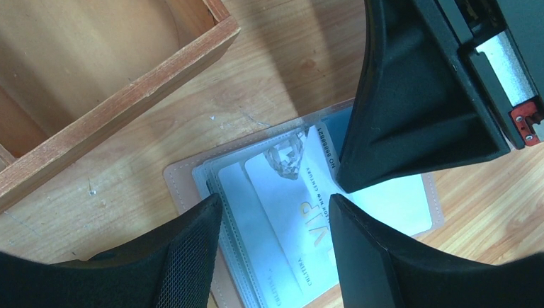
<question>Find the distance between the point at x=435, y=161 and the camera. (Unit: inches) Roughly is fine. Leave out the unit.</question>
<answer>6</answer>
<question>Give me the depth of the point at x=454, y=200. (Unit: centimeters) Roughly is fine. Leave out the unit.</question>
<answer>22</answer>
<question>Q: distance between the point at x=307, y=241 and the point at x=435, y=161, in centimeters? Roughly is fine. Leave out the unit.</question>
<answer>8</answer>
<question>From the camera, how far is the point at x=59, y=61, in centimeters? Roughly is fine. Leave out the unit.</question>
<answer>14</answer>
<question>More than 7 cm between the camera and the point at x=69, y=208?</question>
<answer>Yes.</answer>
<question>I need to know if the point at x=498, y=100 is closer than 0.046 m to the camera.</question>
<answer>No.</answer>
